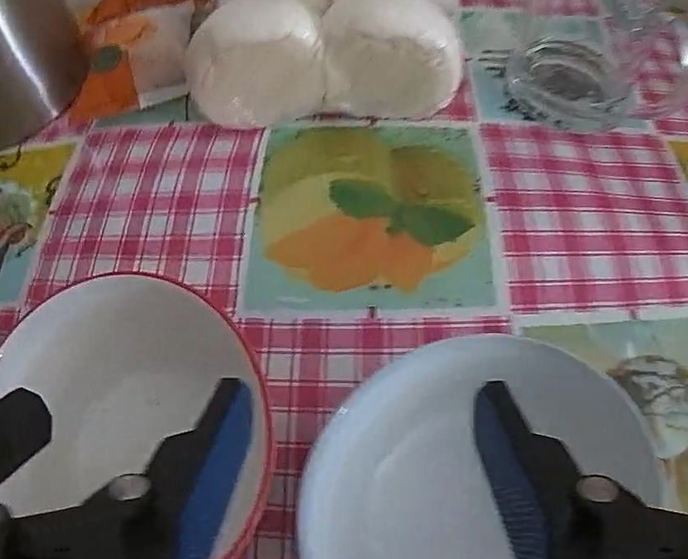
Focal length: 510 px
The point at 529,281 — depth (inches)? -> 8.9in
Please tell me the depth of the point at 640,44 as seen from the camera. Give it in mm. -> 212mm
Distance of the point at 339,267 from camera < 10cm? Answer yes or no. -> No
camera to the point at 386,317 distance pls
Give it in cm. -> 22.3cm
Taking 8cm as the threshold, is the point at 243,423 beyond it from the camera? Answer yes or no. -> Yes
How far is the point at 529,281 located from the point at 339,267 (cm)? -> 8.9cm
